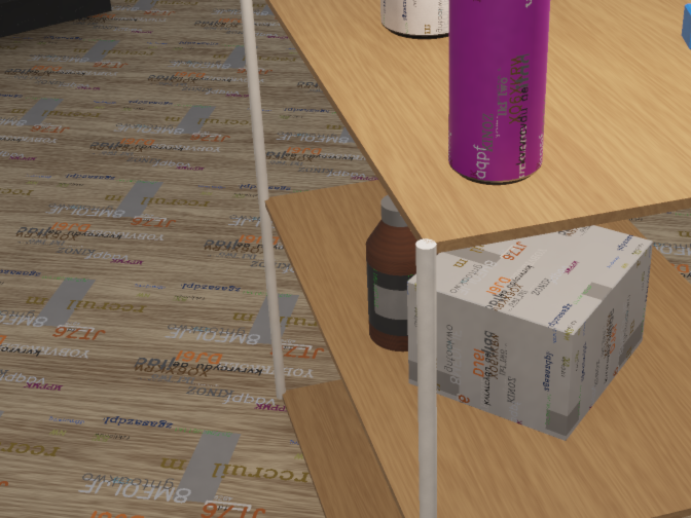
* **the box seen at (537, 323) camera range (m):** 0.8
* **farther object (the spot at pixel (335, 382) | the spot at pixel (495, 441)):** spot at pixel (335, 382)
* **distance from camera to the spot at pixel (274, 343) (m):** 1.2
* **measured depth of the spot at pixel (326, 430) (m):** 1.2
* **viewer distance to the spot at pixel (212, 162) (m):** 1.8
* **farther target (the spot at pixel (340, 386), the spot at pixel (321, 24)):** spot at pixel (340, 386)
